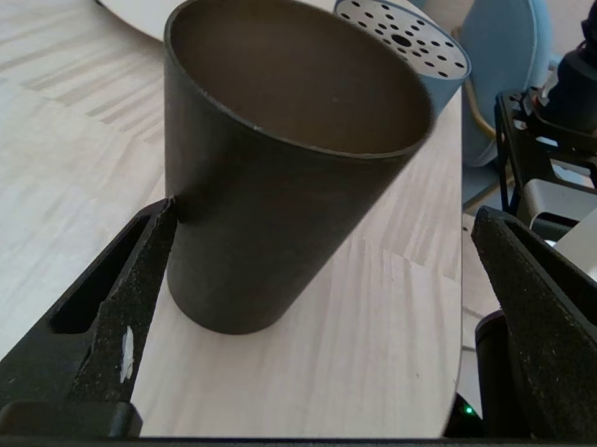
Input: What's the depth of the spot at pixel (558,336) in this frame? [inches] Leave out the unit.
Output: 3.4
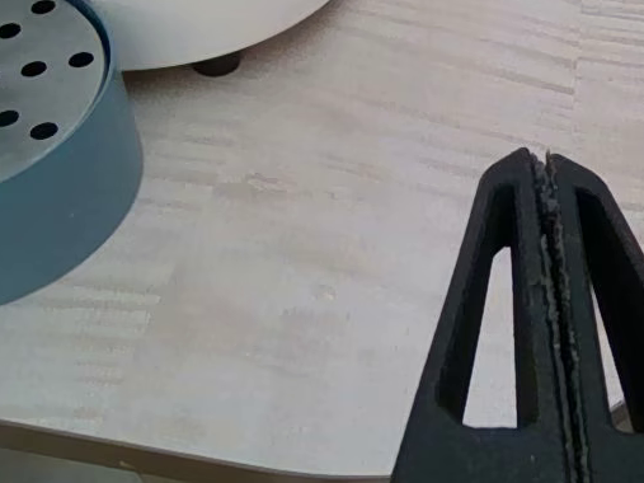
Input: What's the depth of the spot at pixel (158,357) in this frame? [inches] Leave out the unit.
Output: 10.7
